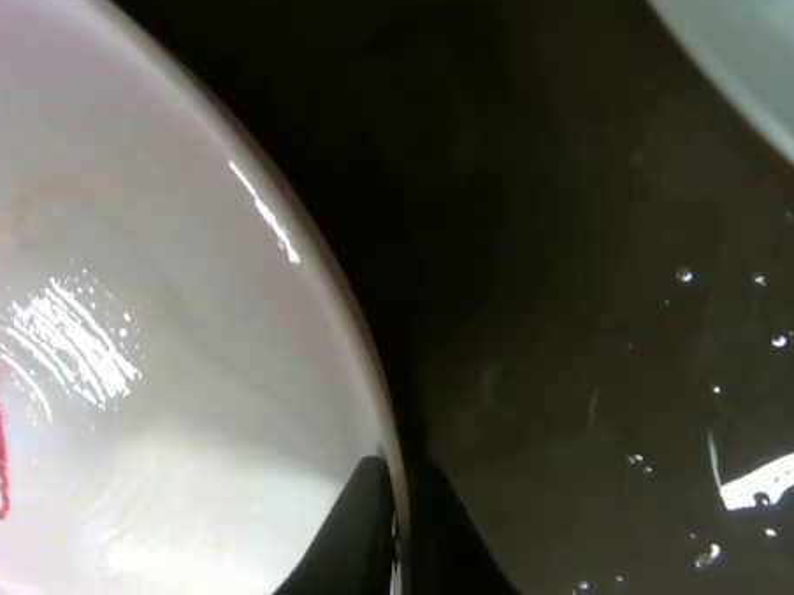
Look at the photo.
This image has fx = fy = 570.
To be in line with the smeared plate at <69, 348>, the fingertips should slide 6.1 cm left.
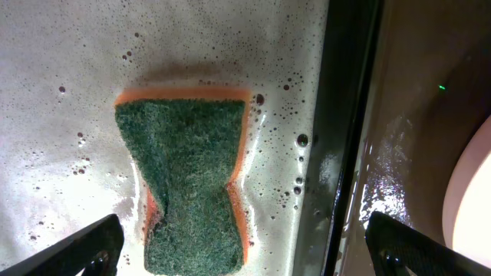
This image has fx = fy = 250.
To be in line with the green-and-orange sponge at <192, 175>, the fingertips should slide 2.1 cm left.
